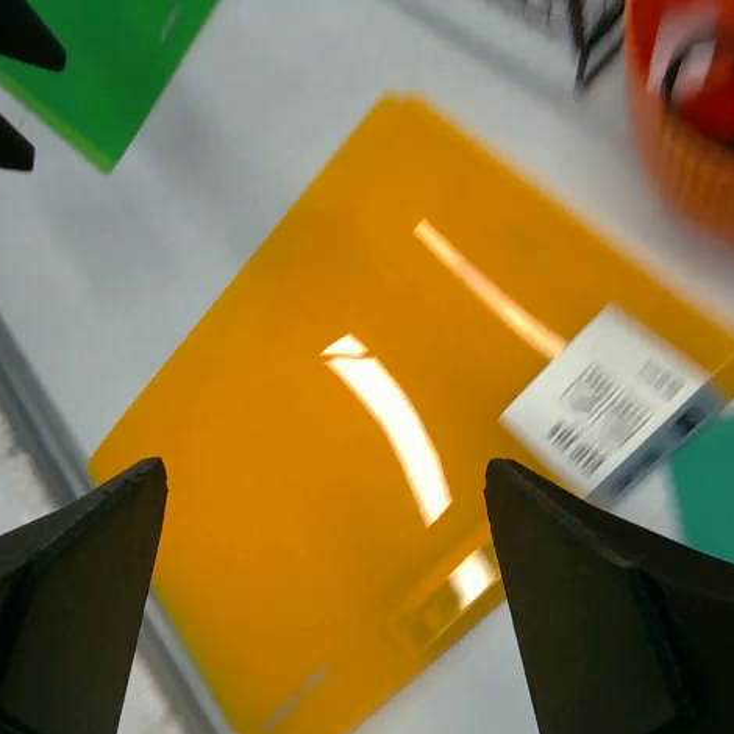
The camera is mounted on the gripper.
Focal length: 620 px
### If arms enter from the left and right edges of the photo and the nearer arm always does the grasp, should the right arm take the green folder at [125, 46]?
No.

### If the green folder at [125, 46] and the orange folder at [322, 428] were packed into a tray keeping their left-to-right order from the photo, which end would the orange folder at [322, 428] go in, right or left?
Right.

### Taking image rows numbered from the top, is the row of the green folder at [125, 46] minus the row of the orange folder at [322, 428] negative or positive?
Negative.

